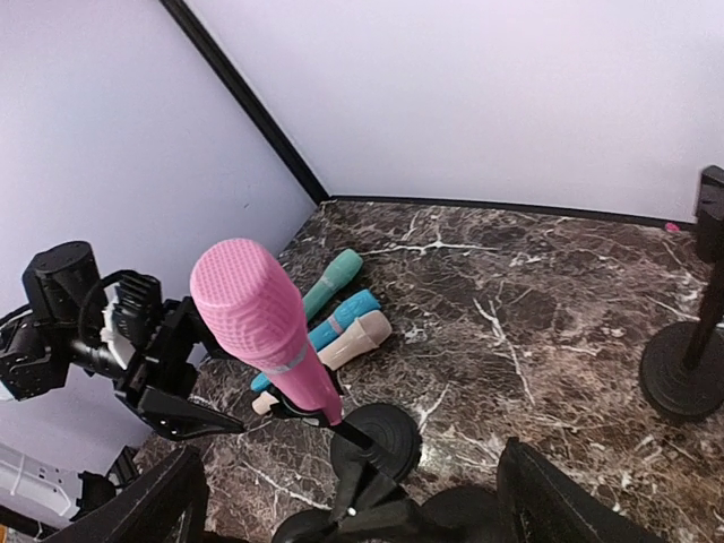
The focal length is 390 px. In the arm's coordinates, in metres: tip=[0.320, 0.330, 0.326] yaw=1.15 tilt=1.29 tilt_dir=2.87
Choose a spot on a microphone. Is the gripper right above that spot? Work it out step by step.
Microphone: at (244, 294)
Spot straight below the gripper: (509, 540)
Gap right in the image ≈ -0.037 m
Gap up in the image ≈ 0.067 m
Image right, in the arm's axes = (cos(yaw), sin(yaw)) = (cos(1.15), sin(1.15)) = (0.408, 0.913)
Image up, in the arm's axes = (-sin(yaw), cos(yaw)) = (-0.913, 0.408)
Move = gap right · image right + gap up · image up = -0.037 · (0.408, 0.913) + 0.067 · (-0.913, 0.408) = (-0.076, -0.006) m
Target = tip + move = (0.320, 0.330) + (-0.076, -0.006) = (0.244, 0.324) m
Distance to move = √((-0.076)² + (-0.006)²) = 0.076 m
Lined up (within 0.02 m)? 0.076 ≥ 0.02, so no
